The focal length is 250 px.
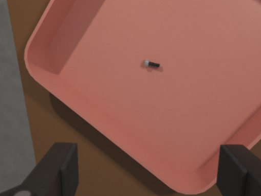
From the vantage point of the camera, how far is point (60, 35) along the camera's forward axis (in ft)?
1.298

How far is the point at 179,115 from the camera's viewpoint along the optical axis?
1.259ft

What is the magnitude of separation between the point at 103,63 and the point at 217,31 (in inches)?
6.75

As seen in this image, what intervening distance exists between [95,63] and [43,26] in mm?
93

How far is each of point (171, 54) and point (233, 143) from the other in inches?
5.98

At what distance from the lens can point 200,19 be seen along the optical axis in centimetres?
34.9

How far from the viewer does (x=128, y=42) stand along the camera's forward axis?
1.234ft

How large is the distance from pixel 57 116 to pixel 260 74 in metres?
0.319

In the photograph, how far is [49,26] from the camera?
36.3 cm

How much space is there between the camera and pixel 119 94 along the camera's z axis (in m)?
0.396

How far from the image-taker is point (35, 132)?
0.447m

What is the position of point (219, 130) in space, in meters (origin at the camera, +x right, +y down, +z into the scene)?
(0.131, 0.048, 0.376)

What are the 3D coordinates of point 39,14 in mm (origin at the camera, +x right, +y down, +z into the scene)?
(-146, -133, 399)

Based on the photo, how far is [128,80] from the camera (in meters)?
0.389

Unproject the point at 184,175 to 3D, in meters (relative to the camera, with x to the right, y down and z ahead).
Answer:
(0.081, 0.117, 0.386)

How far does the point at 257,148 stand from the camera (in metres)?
0.373
